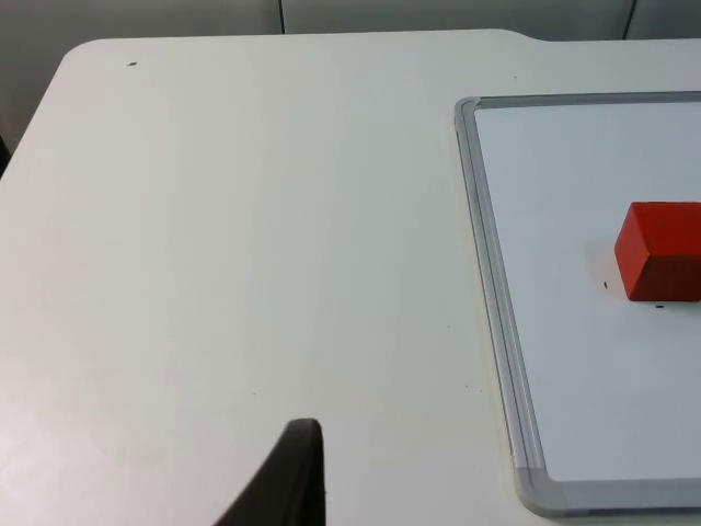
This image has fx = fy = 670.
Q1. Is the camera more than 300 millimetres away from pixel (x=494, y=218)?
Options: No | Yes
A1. Yes

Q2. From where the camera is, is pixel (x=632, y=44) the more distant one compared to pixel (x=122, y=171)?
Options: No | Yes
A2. Yes

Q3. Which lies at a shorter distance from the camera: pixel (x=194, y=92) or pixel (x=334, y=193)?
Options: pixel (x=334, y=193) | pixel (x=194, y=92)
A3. pixel (x=334, y=193)

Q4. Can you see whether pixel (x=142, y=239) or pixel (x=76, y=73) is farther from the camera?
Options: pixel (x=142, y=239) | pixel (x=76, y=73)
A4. pixel (x=76, y=73)

